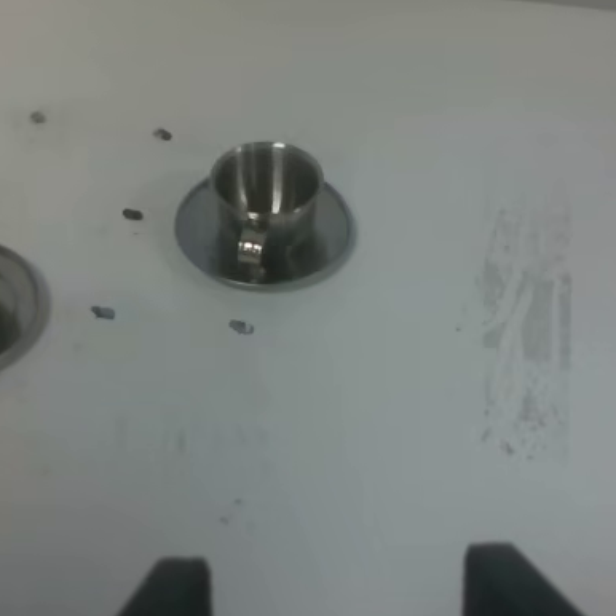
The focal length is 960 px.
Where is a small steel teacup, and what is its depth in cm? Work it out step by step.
Location: (265, 184)
Edges: (247, 143), (293, 245)
Apparent size = sqrt((293 - 247)**2 + (245 - 143)**2) = 112 px
Real size ~ 6.1 cm
Distance from the camera = focal length * real size / apparent size = 960 * 6.1 / 112 = 52.3 cm
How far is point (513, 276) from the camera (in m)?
0.51
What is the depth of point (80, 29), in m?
0.65
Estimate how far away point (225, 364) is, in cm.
46.4
